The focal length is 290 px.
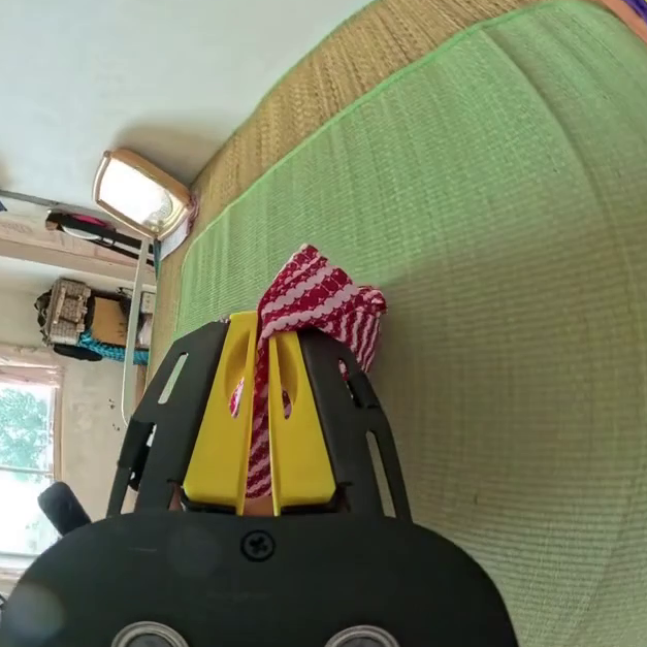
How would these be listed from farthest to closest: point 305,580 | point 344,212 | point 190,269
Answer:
point 190,269, point 344,212, point 305,580

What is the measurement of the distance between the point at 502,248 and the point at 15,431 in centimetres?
292.4

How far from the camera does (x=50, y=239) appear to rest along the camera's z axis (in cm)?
98.1

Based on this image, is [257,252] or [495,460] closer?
[495,460]

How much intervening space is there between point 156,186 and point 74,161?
0.284 meters

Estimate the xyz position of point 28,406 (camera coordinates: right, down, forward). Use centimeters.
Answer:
(-227.3, 68.3, 141.6)

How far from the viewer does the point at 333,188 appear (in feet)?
1.092

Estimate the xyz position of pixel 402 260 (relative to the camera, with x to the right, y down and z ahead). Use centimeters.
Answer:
(7.4, -5.6, 26.1)

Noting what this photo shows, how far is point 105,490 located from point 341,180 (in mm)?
2843

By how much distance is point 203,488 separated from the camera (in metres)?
0.056

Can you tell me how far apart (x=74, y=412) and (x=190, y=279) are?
2.102 m

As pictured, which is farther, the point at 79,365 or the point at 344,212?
the point at 79,365

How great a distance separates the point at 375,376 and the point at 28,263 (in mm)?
1923

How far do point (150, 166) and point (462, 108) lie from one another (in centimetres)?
70.4

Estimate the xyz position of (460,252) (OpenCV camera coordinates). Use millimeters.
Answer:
(114, -56, 224)

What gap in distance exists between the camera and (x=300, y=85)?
15.92 inches

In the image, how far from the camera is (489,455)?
0.184 meters

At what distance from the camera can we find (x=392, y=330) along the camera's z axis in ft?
0.849

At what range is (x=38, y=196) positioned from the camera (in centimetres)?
60.8

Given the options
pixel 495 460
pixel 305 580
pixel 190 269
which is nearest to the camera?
pixel 305 580

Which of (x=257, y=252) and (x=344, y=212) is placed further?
(x=257, y=252)

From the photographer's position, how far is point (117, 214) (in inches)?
28.68

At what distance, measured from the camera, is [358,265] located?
0.296 metres
